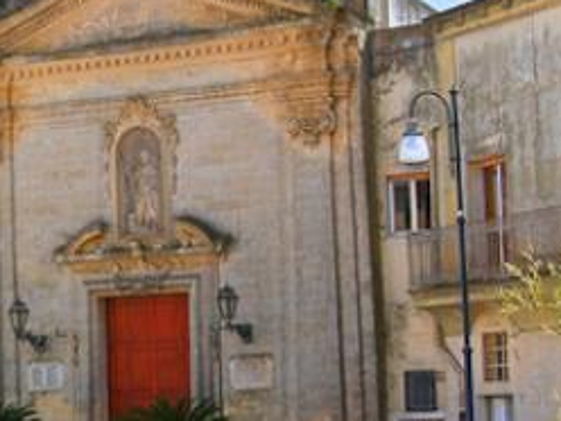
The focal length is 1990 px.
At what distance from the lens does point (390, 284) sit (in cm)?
2850

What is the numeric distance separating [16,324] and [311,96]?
5731 millimetres

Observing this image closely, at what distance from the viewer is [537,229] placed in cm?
2600

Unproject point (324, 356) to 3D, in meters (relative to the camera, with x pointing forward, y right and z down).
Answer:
(28.53, 0.60, 2.05)

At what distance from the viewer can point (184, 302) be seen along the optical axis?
2972cm

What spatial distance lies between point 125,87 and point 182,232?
241 centimetres

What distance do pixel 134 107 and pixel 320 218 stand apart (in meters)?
3.34

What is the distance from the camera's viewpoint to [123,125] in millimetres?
29802

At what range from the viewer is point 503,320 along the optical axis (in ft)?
87.4

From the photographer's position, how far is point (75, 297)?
3007cm

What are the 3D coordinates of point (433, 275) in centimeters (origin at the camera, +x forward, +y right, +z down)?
(2763, 204, 87)

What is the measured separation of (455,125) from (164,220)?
620 centimetres

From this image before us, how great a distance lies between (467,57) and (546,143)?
6.50ft

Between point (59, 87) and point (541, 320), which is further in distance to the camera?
point (59, 87)

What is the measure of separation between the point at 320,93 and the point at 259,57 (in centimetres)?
113

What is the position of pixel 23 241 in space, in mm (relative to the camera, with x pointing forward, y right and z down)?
(30403, -3922, 479)

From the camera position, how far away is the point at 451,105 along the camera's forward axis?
24730mm

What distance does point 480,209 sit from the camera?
27699 mm

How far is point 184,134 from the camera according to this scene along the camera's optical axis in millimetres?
29609
